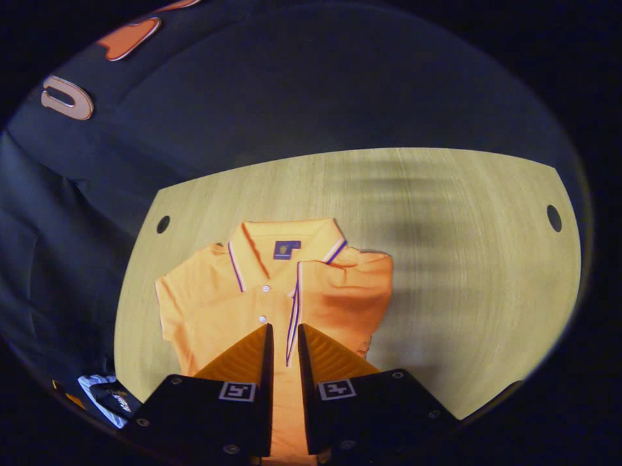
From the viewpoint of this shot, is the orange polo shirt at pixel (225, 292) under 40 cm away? yes
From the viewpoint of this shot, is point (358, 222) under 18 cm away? no
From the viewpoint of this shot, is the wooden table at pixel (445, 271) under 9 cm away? no
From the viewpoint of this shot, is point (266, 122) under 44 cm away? yes
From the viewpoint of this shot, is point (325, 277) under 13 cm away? no
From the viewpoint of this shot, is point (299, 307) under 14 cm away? no
